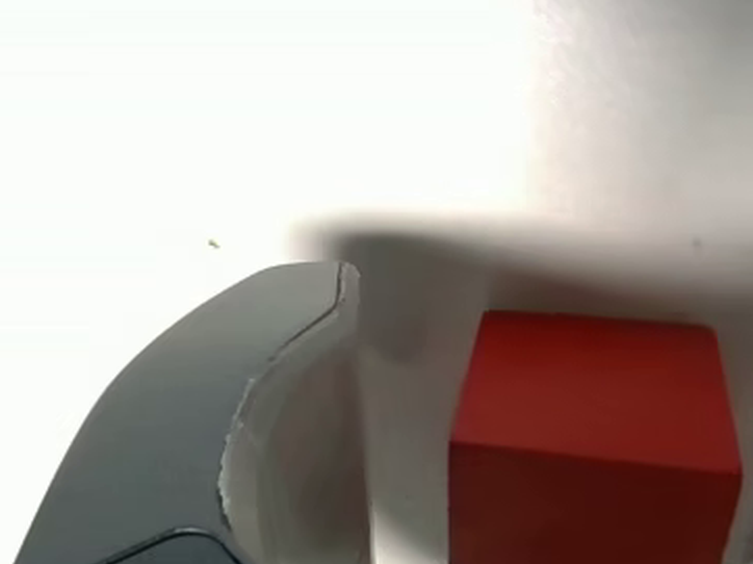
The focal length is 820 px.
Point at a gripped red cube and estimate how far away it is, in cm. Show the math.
Pixel: (593, 450)
Edge pixels: (449, 451), (738, 465)
Apparent size = √((738 - 449)² + (465 - 451)²) = 289 px
Real size ≈ 4.0 cm
Distance = focal length × real size / apparent size = 820 × 4.0 / 289 = 11.3 cm
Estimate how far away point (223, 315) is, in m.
0.104
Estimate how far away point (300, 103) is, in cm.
13.8
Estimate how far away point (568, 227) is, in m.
0.137
